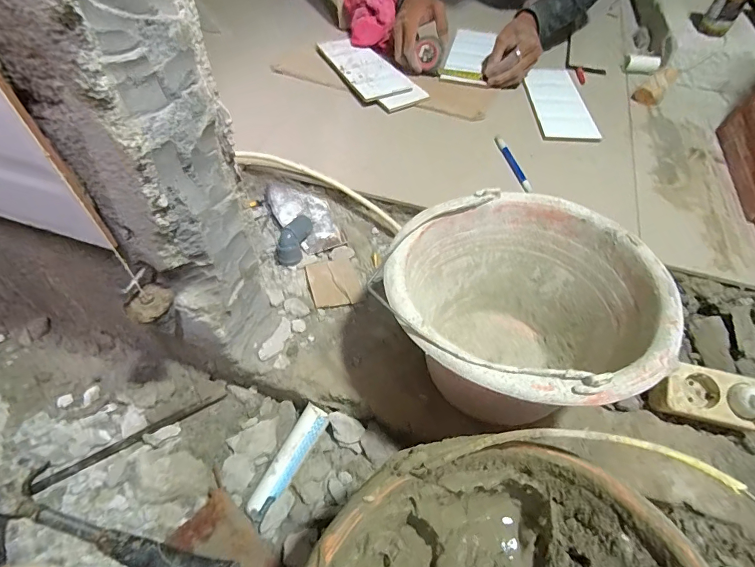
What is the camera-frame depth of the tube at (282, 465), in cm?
47.3
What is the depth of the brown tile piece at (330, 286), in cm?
55.8
